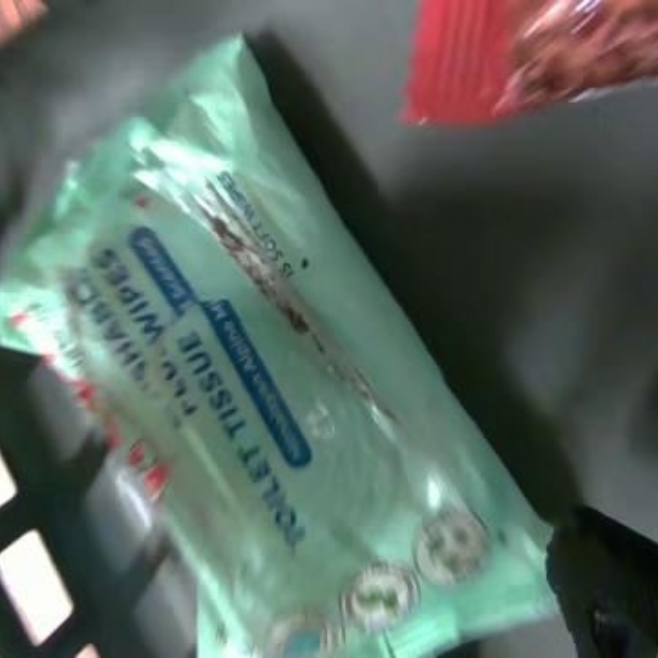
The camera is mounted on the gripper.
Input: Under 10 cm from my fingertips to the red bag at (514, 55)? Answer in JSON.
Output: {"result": true}
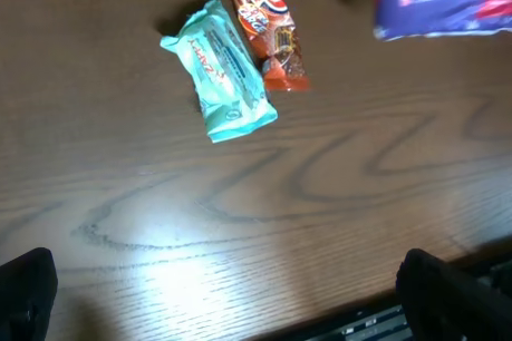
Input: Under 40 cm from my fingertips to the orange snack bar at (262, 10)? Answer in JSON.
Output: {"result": true}
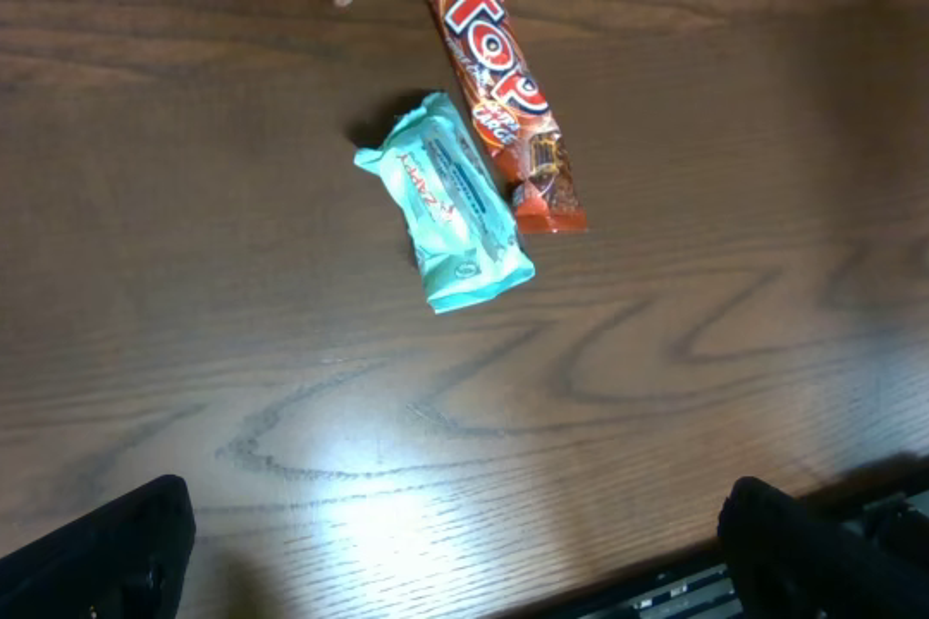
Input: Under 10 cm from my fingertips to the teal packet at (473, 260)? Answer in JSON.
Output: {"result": false}
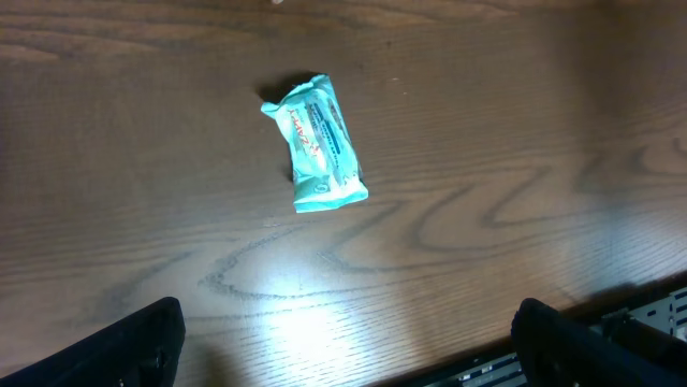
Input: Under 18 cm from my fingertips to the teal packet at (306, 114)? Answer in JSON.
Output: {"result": false}
